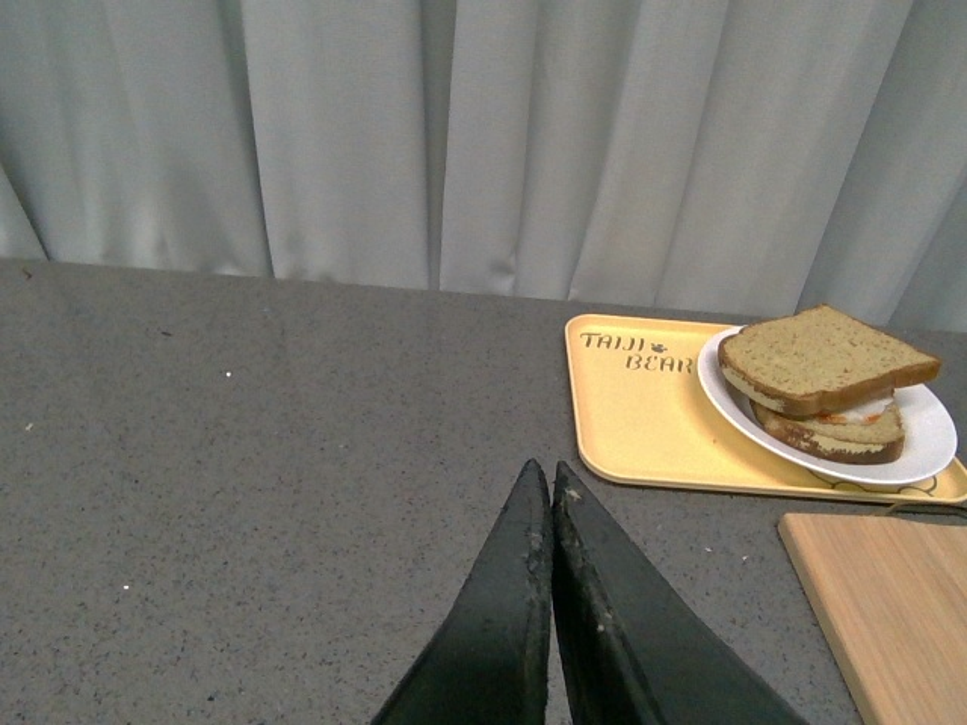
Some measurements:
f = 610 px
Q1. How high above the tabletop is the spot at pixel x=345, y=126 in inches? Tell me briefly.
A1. It's 6.9 inches up.

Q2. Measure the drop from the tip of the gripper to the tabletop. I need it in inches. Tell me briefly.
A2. The tips are 10.0 inches up.

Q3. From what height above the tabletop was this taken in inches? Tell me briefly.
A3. It's 12.9 inches up.

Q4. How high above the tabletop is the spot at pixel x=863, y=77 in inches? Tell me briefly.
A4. Its height is 9.9 inches.

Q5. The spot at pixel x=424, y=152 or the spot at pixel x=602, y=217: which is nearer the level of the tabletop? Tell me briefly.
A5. It's the spot at pixel x=602, y=217.

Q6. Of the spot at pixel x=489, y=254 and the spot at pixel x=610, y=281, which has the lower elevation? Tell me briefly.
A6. The spot at pixel x=610, y=281 is lower.

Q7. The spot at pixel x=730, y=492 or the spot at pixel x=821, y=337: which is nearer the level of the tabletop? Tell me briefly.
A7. It's the spot at pixel x=730, y=492.

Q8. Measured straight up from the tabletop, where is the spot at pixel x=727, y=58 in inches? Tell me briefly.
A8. Its height is 10.1 inches.

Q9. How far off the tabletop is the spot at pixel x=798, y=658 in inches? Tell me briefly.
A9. Its height is 0.0 inches.

